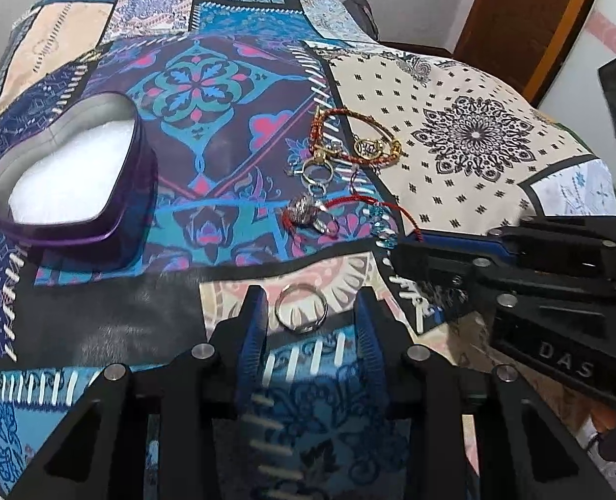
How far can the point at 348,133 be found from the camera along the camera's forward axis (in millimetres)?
200

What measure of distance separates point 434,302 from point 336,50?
0.24m

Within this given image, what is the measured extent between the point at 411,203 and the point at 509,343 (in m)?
0.11

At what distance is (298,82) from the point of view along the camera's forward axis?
0.20 m

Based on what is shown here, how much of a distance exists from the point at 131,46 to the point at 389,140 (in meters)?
0.25

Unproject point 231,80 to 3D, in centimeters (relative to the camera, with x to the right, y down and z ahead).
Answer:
(-5.4, -11.6, 18.1)

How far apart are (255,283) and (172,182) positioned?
0.07m

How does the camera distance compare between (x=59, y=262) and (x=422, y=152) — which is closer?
(x=59, y=262)

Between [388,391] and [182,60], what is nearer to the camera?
[388,391]

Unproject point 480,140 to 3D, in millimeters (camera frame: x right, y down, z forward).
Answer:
(138, -84, 200)

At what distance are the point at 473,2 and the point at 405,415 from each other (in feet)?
7.44

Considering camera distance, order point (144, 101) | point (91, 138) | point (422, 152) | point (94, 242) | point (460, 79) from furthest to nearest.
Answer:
point (460, 79) > point (422, 152) > point (144, 101) > point (91, 138) > point (94, 242)

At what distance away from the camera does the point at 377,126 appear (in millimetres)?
207

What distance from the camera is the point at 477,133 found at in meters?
0.20

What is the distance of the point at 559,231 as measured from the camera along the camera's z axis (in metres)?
0.11

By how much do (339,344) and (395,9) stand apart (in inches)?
76.13

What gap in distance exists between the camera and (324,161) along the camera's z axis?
178 mm

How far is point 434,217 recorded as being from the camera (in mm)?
174

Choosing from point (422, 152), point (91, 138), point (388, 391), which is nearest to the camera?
point (388, 391)

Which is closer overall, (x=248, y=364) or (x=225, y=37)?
(x=248, y=364)

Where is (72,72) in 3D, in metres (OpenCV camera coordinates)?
(-0.207, -0.146, 0.167)

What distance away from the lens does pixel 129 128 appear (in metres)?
0.12

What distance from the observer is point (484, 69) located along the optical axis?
1.46 metres
